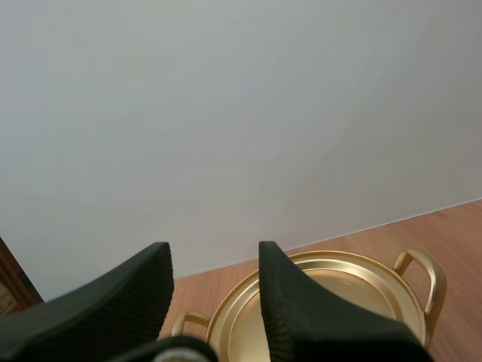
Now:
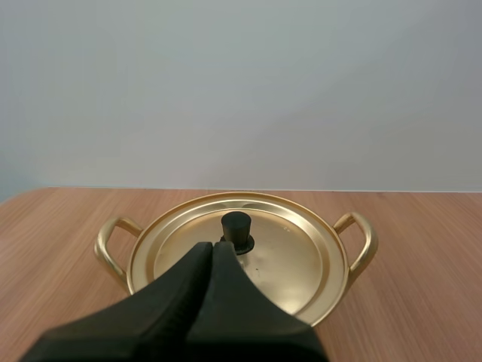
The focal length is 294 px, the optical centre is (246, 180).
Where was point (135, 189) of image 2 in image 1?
[196, 275]
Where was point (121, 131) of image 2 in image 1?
[171, 226]
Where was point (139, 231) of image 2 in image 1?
[207, 320]
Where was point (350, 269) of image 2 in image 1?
[425, 312]
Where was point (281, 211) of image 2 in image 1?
[336, 264]
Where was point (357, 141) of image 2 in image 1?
[392, 169]
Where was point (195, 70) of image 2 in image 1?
[220, 155]
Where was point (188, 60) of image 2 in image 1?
[212, 149]
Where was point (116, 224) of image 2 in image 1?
[185, 319]
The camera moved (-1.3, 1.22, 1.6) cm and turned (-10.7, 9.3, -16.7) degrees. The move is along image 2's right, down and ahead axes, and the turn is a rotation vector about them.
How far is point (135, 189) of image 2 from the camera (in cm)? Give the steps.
Same point in image 1: (196, 275)
Lens distortion: small
Corrected for the turn = (196, 275) rotated by (10.7, -9.3, 16.7) degrees = (130, 196)
Shift in y = 196 - 189 = 7 px, too small to triangulate
Estimated depth ≈ 44.5 cm
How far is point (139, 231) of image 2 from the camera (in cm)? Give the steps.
Same point in image 1: (207, 320)
Lens distortion: small
Corrected for the turn = (207, 320) rotated by (10.7, -9.3, 16.7) degrees = (131, 240)
Shift in y = 240 - 231 = 9 px, too small to triangulate
Estimated depth ≈ 25.0 cm
